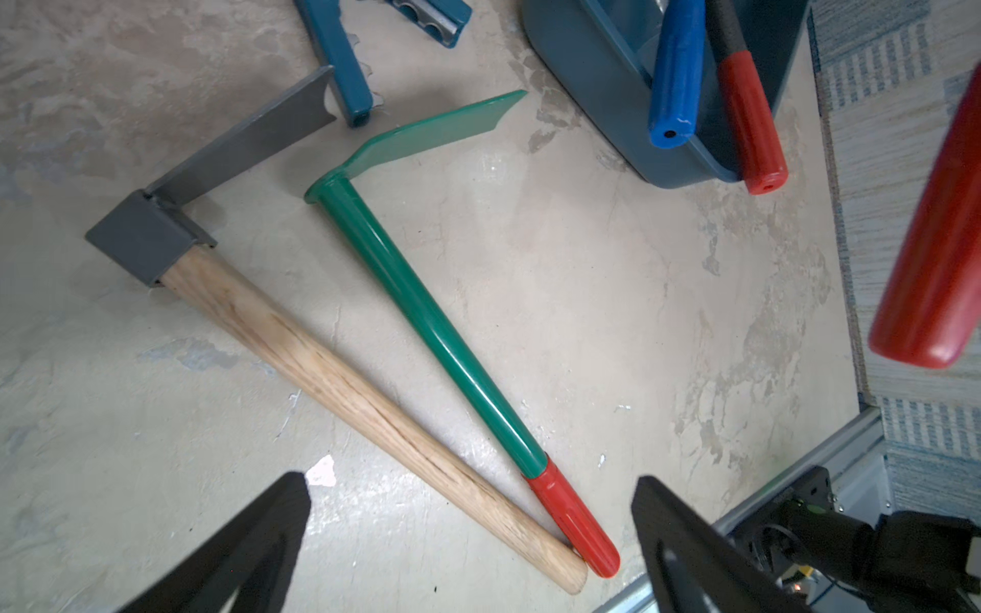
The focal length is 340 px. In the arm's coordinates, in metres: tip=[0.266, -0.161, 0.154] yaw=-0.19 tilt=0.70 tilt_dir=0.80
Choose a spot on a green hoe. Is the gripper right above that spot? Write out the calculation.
Green hoe: at (424, 329)
Going straight down, the gripper lands at: (391, 410)
Error right in the image ≈ 0.019 m
Error up in the image ≈ 0.044 m
Image right, in the arm's axes = (cos(yaw), sin(yaw)) = (cos(-0.19), sin(-0.19)) = (0.982, -0.189)
Image up, in the arm's axes = (-sin(yaw), cos(yaw)) = (0.189, 0.982)
Move = error right · image right + error up · image up = 0.019 · (0.982, -0.189) + 0.044 · (0.189, 0.982) = (0.027, 0.040) m
New position = tip + move = (0.266, -0.161) + (0.027, 0.040) = (0.293, -0.121) m
Length of the move = √(0.027² + 0.040²) = 0.048 m
Lined up (within 0.02 m)? 0.048 ≥ 0.02, so no
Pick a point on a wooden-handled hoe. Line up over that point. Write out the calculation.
Wooden-handled hoe: at (345, 386)
Going straight down, the gripper lands at: (391, 410)
Error right in the image ≈ -0.026 m
Error up in the image ≈ 0.015 m
Image right, in the arm's axes = (cos(yaw), sin(yaw)) = (cos(-0.19), sin(-0.19)) = (0.982, -0.189)
Image up, in the arm's axes = (-sin(yaw), cos(yaw)) = (0.189, 0.982)
Move = error right · image right + error up · image up = -0.026 · (0.982, -0.189) + 0.015 · (0.189, 0.982) = (-0.023, 0.020) m
New position = tip + move = (0.266, -0.161) + (-0.023, 0.020) = (0.243, -0.141) m
Length of the move = √((-0.023)² + 0.020²) = 0.030 m
Lined up already (within 0.02 m)? 0.030 ≥ 0.02, so no
